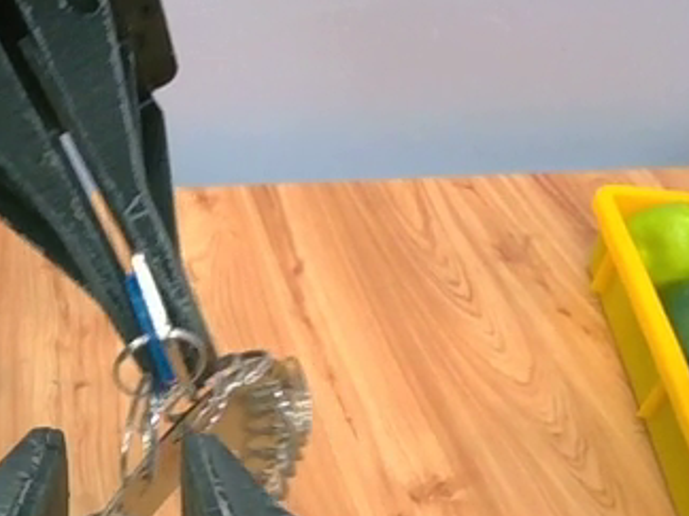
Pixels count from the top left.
Q: What's the range from the camera to the spot at (670, 446)? Measure in cm.
A: 57.7
Q: Along the viewing direction, how far away is the spot at (349, 294)? Measure in cm.
A: 67.4
Q: nearer the camera? the spot at (541, 404) or the spot at (143, 109)
A: spot at (143, 109)
